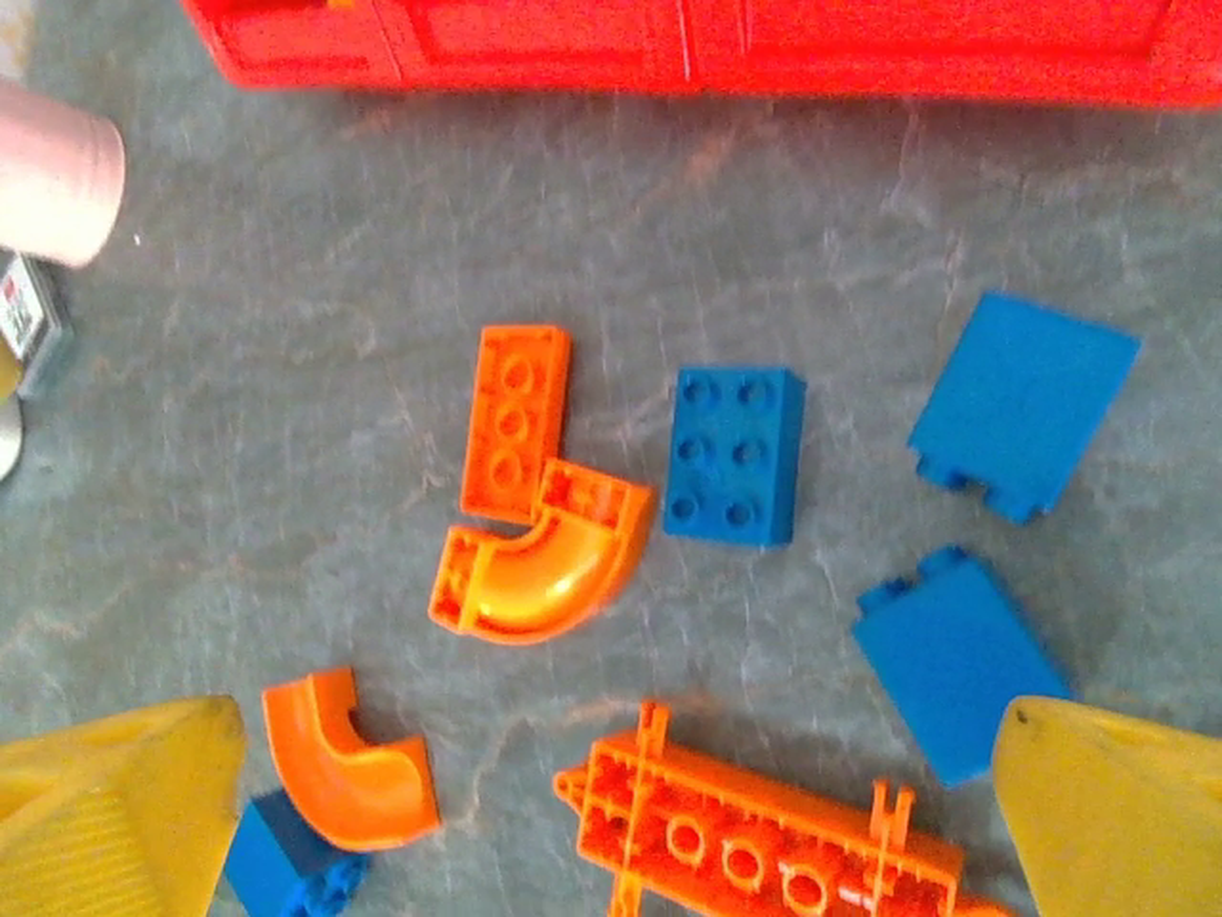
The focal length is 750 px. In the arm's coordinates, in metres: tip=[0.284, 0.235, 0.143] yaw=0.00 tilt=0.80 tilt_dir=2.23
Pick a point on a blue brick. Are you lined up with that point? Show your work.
Blue brick: at (1033, 377)
Spot straight below the gripper: (871, 643)
Error right in the picture ≈ 0.044 m
Error up in the picture ≈ 0.059 m
Picture right, in the arm's axes = (cos(yaw), sin(yaw)) = (cos(0.00), sin(0.00)) = (1.000, 0.000)
Picture up, in the arm's axes = (-sin(yaw), cos(yaw)) = (0.000, 1.000)
Move = error right · picture right + error up · picture up = 0.044 · (1.000, 0.000) + 0.059 · (0.000, 1.000) = (0.044, 0.059) m
New position = tip + move = (0.284, 0.235) + (0.044, 0.059) = (0.328, 0.294) m
Distance to move = √(0.044² + 0.059²) = 0.074 m
Lined up (within 0.02 m)? 0.074 ≥ 0.02, so no
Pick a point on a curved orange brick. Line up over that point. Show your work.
Curved orange brick: at (363, 793)
Spot straight below the gripper: (871, 643)
Error right in the picture ≈ -0.182 m
Error up in the picture ≈ -0.062 m
Picture right, in the arm's axes = (cos(yaw), sin(yaw)) = (cos(0.00), sin(0.00)) = (1.000, 0.000)
Picture up, in the arm's axes = (-sin(yaw), cos(yaw)) = (0.000, 1.000)
Move = error right · picture right + error up · picture up = -0.182 · (1.000, 0.000) + (-0.062) · (0.000, 1.000) = (-0.182, -0.062) m
New position = tip + move = (0.284, 0.235) + (-0.182, -0.062) = (0.102, 0.173) m
Distance to move = √((-0.182)² + (-0.062)²) = 0.192 m
Lined up before the move (within 0.02 m)? 0.192 ≥ 0.02, so no
